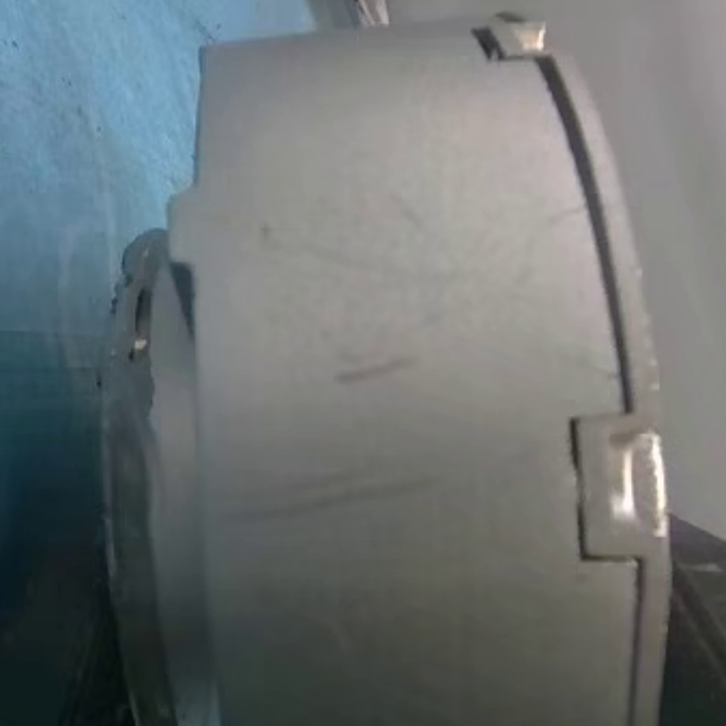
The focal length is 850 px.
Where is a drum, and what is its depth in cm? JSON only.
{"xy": [391, 456], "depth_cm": 5.7}
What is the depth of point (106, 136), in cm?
14.7
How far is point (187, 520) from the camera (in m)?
0.062
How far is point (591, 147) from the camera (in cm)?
6.2
